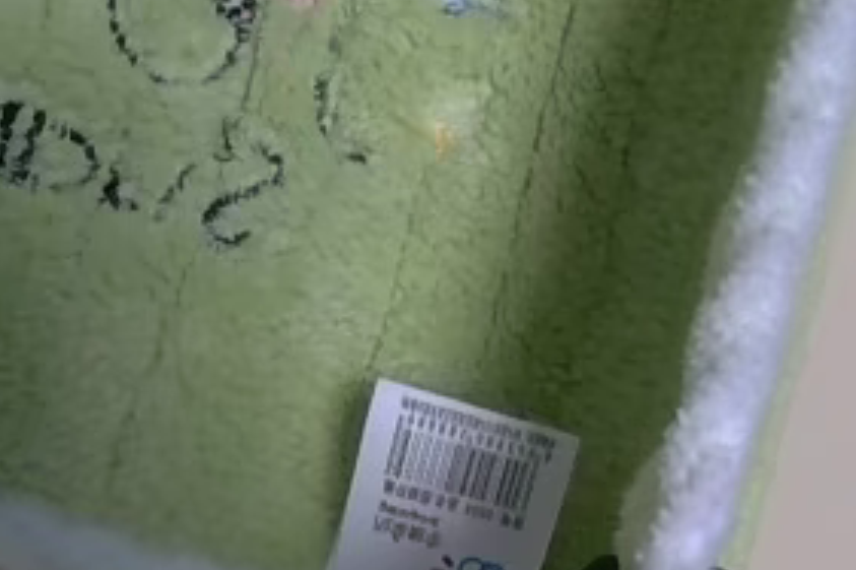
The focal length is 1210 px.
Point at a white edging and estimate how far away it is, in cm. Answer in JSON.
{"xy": [778, 184], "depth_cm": 10.8}
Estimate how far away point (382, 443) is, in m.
0.133
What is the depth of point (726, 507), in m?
0.103
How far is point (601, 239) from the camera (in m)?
0.134
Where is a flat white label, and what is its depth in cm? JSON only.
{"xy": [452, 501], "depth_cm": 13.3}
